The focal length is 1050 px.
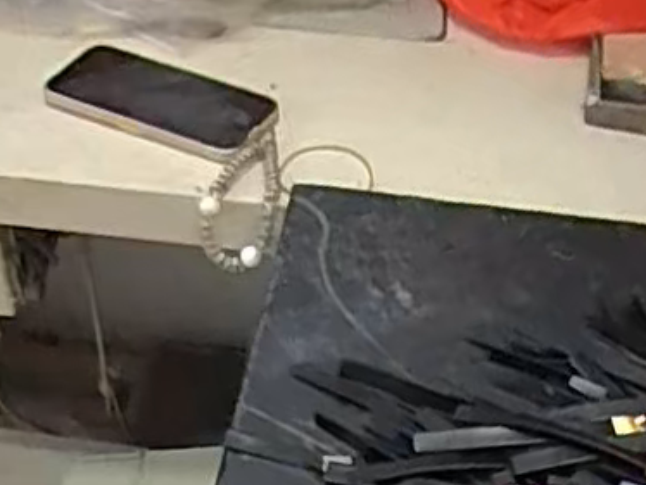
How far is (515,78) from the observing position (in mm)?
802

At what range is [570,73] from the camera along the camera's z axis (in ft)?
2.657

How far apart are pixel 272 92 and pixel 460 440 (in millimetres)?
385

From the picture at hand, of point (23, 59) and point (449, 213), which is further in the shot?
point (23, 59)

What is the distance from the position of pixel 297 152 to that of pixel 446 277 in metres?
0.173

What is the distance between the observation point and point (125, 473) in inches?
42.28

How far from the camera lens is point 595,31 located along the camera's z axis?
0.837 m

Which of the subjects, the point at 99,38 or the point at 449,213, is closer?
the point at 449,213

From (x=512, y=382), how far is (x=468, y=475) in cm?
7.3

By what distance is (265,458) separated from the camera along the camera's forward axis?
1.611ft

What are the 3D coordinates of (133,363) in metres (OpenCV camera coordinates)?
(-0.283, 0.181, 1.544)

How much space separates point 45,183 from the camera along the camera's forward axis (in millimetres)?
683

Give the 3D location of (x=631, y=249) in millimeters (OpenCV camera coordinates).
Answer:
(180, 5, 625)

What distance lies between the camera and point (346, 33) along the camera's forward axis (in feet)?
2.889

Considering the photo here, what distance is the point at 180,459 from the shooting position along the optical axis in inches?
42.16

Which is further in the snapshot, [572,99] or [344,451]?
[572,99]

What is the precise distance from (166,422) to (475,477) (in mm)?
1131

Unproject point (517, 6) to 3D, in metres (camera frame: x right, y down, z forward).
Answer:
(0.149, -0.181, 0.833)

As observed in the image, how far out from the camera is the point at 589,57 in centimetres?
80.6

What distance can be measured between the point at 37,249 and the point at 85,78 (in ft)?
0.464

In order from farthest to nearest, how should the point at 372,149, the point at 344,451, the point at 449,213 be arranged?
the point at 372,149 > the point at 449,213 > the point at 344,451

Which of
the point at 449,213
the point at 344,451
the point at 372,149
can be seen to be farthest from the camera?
the point at 372,149

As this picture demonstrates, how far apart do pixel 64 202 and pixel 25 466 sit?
22.39 inches
